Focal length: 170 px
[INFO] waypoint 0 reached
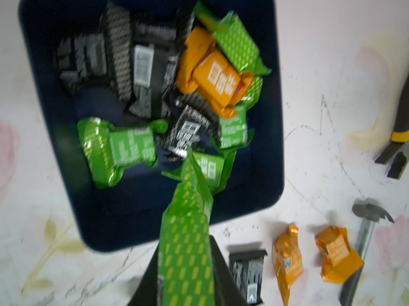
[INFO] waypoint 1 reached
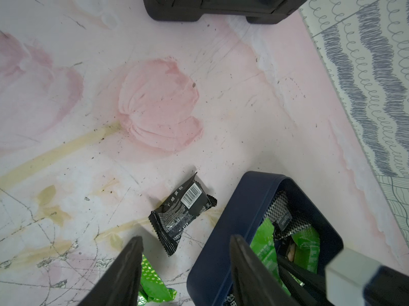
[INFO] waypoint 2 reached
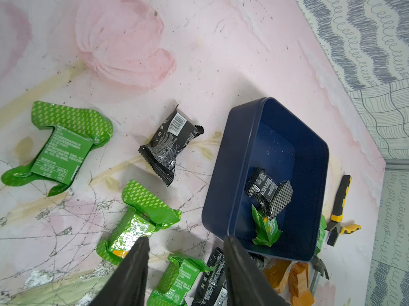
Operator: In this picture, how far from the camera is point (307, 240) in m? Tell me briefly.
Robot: 0.307 metres or so.
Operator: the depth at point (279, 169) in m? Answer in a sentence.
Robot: It's roughly 0.341 metres from the lens.
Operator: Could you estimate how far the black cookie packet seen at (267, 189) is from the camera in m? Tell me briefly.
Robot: Roughly 0.285 metres from the viewpoint.
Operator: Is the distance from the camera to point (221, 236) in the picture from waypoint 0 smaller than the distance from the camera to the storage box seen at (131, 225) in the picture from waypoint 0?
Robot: No.
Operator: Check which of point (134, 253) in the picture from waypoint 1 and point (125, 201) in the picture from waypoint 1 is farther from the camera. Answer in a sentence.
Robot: I'd go with point (125, 201) in the picture from waypoint 1.
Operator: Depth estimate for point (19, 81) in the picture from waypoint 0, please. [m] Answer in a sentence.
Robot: It's about 0.141 metres away.
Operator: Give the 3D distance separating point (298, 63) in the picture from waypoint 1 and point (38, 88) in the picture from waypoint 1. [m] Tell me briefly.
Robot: Around 0.400 metres, point to point.
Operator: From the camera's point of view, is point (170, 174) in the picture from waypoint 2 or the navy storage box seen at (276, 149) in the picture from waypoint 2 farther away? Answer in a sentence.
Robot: It's the navy storage box seen at (276, 149) in the picture from waypoint 2.
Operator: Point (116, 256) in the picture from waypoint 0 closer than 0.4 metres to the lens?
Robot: Yes.
